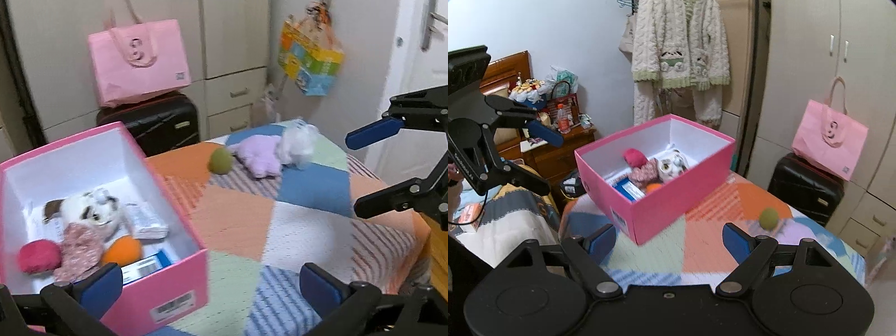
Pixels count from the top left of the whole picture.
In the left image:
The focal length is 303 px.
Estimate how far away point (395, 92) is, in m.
0.843
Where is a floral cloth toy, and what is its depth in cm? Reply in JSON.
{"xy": [79, 250], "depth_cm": 34.2}
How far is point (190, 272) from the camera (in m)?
0.273
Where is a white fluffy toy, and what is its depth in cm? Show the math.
Location: (297, 143)
Edges: (291, 164), (304, 122)
Size in pixels = sqrt((304 - 291)^2 + (164 - 122)^2) = 44 px
True size ≈ 7.5 cm
Depth = focal length * true size / size in pixels = 303 * 7.5 / 44 = 51.6 cm
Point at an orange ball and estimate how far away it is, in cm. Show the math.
Location: (122, 250)
Edges: (115, 240), (126, 265)
Size in pixels = sqrt((126 - 115)^2 + (265 - 240)^2) = 27 px
True size ≈ 3.3 cm
Depth = focal length * true size / size in pixels = 303 * 3.3 / 27 = 37.0 cm
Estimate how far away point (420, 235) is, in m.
0.404
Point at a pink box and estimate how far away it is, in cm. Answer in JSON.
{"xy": [163, 282], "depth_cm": 26.0}
